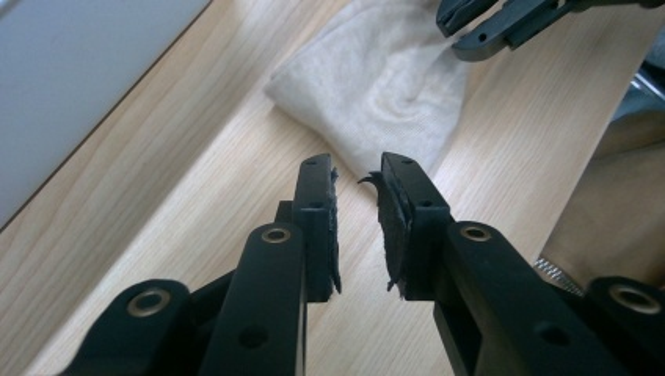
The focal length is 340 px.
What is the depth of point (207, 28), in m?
0.174
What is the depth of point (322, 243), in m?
0.083
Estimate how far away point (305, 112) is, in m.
0.152
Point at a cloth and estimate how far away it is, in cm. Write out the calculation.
Position in the image: (370, 82)
Endpoints: (326, 26), (449, 135)
Size in pixels = √((449 − 326)² + (135 − 26)²) = 164 px
Physical size ≈ 7.8 cm
Distance = focal length × physical size ÷ size in pixels = 340 × 7.8 ÷ 164 = 16.2 cm
